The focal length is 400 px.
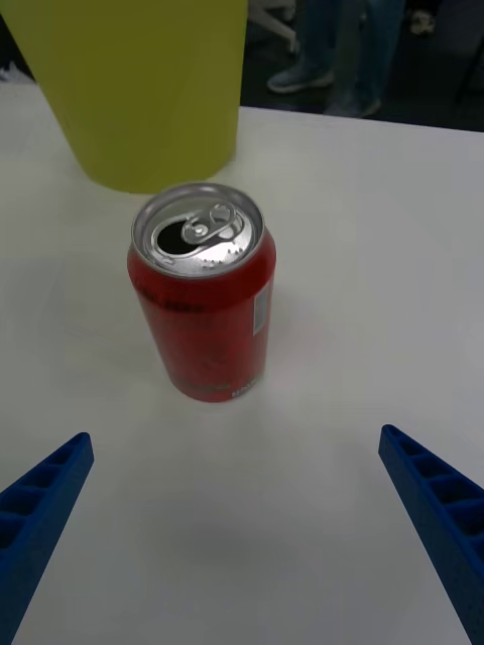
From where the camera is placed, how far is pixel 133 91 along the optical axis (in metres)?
0.272

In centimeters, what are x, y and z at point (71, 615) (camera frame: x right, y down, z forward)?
(-8.0, 14.0, 18.8)

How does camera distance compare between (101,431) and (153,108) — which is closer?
(101,431)

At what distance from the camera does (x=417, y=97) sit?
62.42 inches

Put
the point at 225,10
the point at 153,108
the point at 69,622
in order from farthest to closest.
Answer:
1. the point at 153,108
2. the point at 225,10
3. the point at 69,622

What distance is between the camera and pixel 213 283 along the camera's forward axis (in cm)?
15.0

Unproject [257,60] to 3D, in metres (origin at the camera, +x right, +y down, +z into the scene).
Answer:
(0.093, -1.226, 1.814)

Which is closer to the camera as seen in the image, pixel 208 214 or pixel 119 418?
pixel 208 214

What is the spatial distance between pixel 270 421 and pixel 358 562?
87mm

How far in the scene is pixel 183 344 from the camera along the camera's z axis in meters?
0.182

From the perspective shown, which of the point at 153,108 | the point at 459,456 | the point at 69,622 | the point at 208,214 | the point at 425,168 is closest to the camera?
the point at 208,214

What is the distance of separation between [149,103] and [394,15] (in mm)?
1440

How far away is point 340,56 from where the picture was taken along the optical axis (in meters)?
1.492

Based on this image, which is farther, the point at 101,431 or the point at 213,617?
the point at 101,431

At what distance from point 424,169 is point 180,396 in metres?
0.305

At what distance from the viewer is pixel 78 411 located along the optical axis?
9.78 inches

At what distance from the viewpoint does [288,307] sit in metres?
0.289

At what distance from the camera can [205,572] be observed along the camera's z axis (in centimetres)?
19.9

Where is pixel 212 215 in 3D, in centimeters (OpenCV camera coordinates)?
(-1.0, -4.6, 16.4)

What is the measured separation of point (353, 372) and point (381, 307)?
0.059 m

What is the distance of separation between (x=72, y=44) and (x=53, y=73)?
0.034 m

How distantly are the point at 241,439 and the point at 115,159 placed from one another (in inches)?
9.78

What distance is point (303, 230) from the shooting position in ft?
1.081
